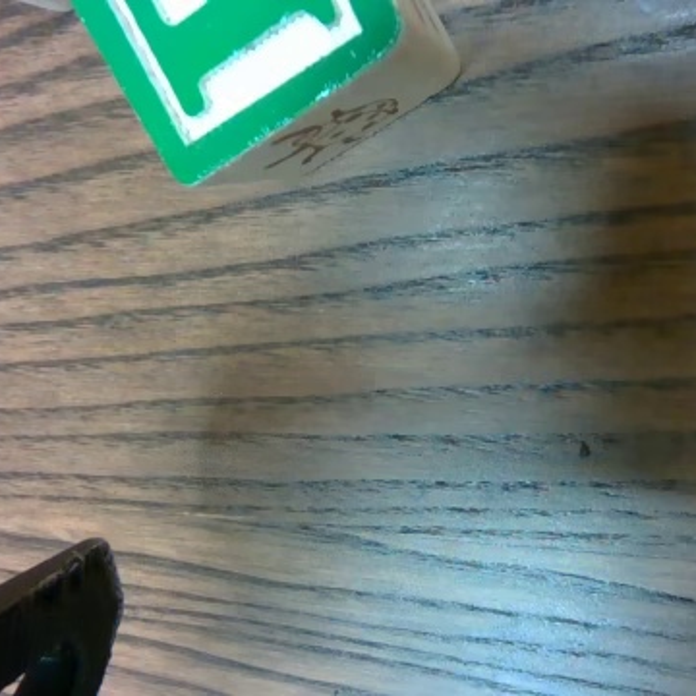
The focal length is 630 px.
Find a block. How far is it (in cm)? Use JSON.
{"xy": [261, 80], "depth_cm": 6.3}
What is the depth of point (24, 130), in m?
0.11
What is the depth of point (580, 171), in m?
0.09
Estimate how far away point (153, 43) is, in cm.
6.4
